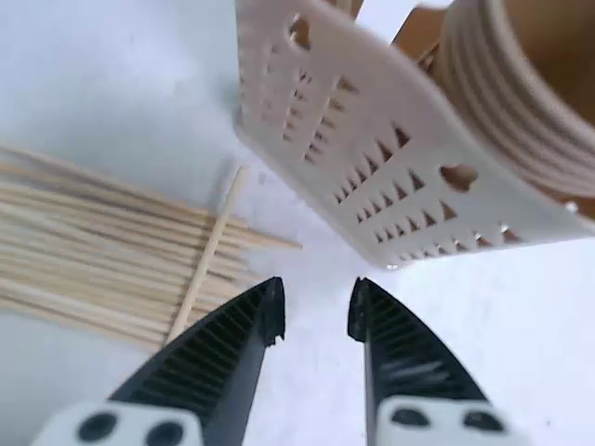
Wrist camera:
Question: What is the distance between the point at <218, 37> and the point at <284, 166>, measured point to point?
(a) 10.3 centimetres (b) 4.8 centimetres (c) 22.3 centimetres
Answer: a

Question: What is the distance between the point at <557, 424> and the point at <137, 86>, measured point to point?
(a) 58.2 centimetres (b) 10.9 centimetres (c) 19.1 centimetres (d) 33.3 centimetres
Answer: d

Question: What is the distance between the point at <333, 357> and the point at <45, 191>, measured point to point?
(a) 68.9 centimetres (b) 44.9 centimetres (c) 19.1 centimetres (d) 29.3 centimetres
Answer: c

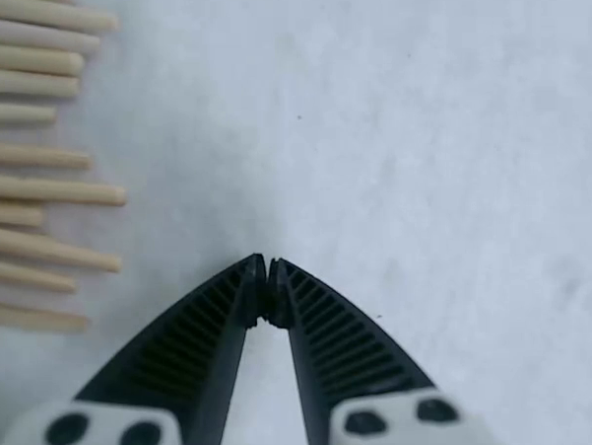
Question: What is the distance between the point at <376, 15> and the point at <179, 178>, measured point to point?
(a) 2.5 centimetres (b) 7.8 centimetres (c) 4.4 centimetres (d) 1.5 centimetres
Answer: b

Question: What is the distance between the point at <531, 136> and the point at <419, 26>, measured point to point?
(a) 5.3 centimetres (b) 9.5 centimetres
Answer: a

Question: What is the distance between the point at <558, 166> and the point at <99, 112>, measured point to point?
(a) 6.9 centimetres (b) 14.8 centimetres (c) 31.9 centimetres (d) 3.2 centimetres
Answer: b

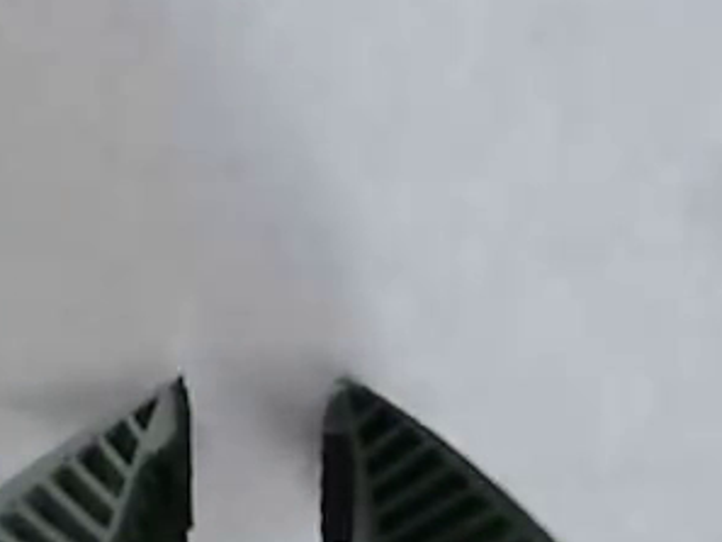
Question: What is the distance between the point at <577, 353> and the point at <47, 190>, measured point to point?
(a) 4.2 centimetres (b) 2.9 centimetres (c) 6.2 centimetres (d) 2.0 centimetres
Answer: c

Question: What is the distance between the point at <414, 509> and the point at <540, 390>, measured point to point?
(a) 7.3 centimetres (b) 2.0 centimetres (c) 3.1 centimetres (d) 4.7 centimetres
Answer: c

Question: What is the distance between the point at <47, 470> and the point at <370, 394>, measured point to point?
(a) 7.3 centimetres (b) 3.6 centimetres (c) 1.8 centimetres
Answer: b

